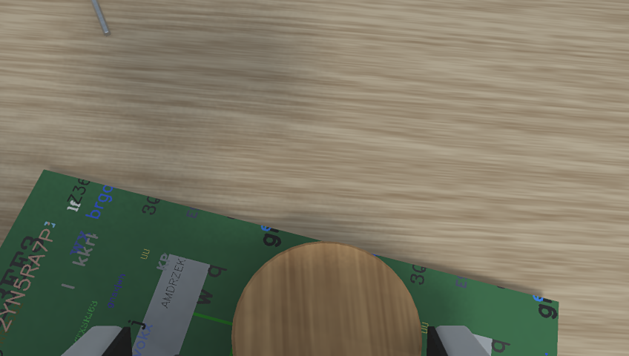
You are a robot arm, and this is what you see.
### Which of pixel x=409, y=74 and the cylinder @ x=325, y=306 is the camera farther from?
pixel x=409, y=74

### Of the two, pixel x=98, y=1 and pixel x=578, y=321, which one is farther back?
pixel x=98, y=1

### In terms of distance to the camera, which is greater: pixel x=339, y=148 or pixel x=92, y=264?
pixel x=339, y=148

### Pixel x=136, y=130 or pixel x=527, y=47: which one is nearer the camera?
pixel x=136, y=130

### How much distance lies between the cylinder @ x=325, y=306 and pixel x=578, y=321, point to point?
about 3.9 in

